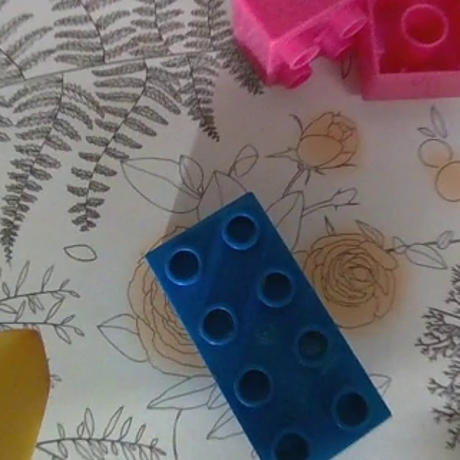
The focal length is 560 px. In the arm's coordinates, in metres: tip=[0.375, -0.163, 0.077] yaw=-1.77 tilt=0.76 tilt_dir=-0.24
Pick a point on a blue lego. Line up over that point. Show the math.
Blue lego: pixel (300, 391)
Going straight down, the gripper lands at: (261, 344)
Offset right in the image: about 0.008 m
Offset up in the image: about -0.011 m
Image right, in the arm's axes = (cos(yaw), sin(yaw)) = (cos(-1.77), sin(-1.77)) = (-0.198, -0.980)
Image up, in the arm's axes = (-sin(yaw), cos(yaw)) = (0.980, -0.198)
Move = offset right * image right + offset up * image up = 0.008 * (-0.198, -0.980) + (-0.011) * (0.980, -0.198) = (-0.012, -0.006) m
Goal = tip + move = (0.375, -0.163) + (-0.012, -0.006) = (0.363, -0.169) m
Distance to move = sqrt((-0.012)^2 + (-0.006)^2) = 0.013 m
Lined up before the move (within 0.02 m)? 0.013 < 0.02, so yes
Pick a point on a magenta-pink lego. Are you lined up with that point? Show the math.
Magenta-pink lego: pixel (300, 10)
Going straight down, the gripper lands at: (261, 344)
Offset right in the image: about 0.010 m
Offset up in the image: about 0.082 m
Image right, in the arm's axes = (cos(yaw), sin(yaw)) = (cos(-1.77), sin(-1.77)) = (-0.198, -0.980)
Image up, in the arm's axes = (-sin(yaw), cos(yaw)) = (0.980, -0.198)
Move = offset right * image right + offset up * image up = 0.010 * (-0.198, -0.980) + 0.082 * (0.980, -0.198) = (0.078, -0.026) m
Goal = tip + move = (0.375, -0.163) + (0.078, -0.026) = (0.453, -0.189) m
Distance to move = sqrt(0.078^2 + (-0.026)^2) = 0.082 m
Lined up (within 0.02 m)? 0.082 >= 0.02, so no
